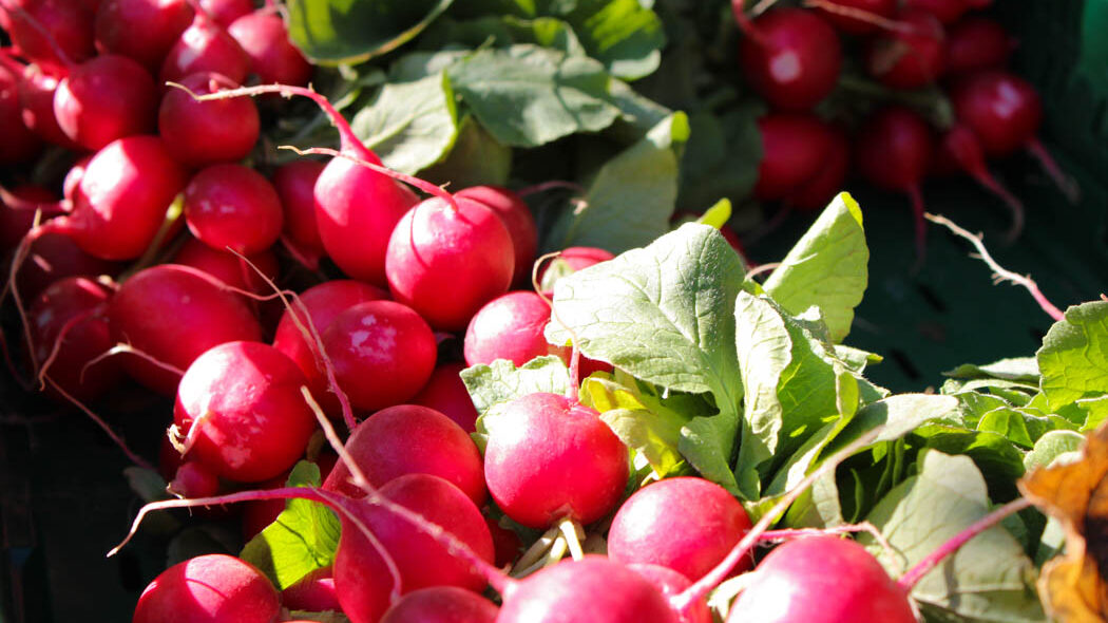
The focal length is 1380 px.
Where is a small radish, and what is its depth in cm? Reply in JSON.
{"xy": [412, 451], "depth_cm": 28.6}
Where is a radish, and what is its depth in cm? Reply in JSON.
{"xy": [822, 586], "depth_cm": 22.3}
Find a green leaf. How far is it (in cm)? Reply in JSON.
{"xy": [974, 563], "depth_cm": 23.8}
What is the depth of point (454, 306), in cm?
35.8
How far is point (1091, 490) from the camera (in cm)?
22.5
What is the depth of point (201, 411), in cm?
33.4
